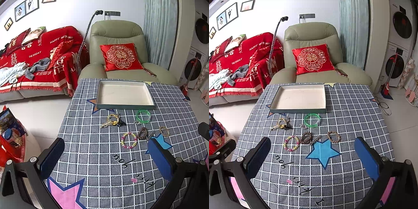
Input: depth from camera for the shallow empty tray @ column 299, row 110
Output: Roughly 476 millimeters
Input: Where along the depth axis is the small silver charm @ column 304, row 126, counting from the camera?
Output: Roughly 434 millimeters
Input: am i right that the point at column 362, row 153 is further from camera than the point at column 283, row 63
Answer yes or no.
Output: No
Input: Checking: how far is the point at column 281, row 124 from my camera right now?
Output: Roughly 443 millimeters
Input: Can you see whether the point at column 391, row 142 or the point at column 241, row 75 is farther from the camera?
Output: The point at column 241, row 75
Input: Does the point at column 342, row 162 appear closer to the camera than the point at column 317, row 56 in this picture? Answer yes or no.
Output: Yes
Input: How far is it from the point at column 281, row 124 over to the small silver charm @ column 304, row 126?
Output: Roughly 107 millimeters
